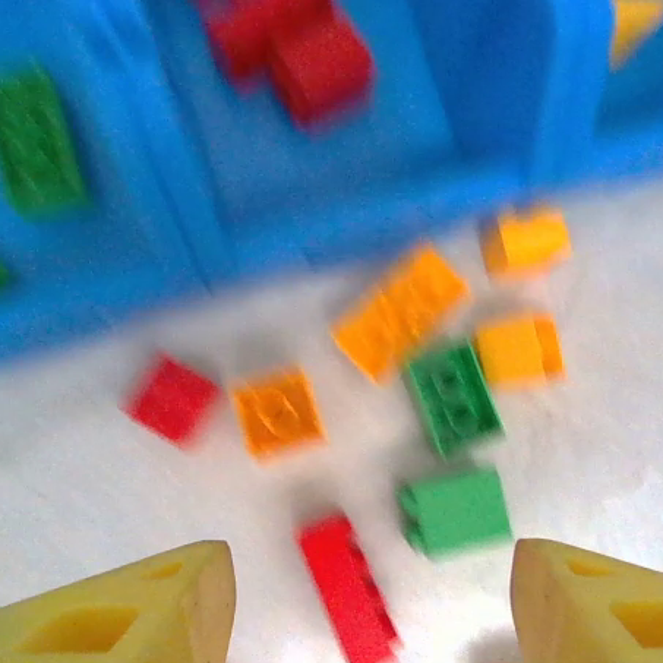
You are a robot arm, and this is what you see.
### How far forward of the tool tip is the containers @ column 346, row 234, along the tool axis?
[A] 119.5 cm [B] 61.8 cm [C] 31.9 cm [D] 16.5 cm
D

